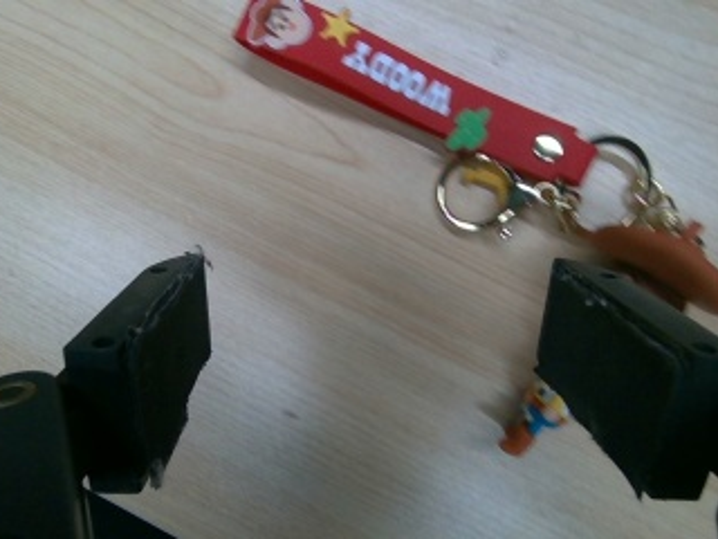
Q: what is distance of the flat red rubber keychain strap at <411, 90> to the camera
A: 13.9 centimetres.
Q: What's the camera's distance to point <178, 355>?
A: 8.3 centimetres.
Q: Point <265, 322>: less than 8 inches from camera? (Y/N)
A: Y.
